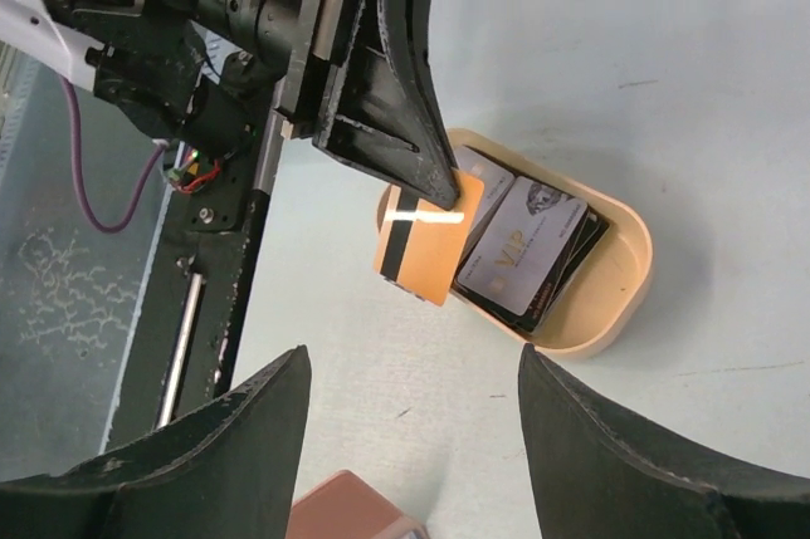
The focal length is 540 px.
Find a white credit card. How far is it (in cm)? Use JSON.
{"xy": [530, 229], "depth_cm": 36.2}
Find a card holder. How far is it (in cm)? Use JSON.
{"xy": [600, 298], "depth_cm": 34.9}
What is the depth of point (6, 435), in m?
0.574
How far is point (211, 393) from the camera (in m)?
0.471
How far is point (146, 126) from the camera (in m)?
0.452
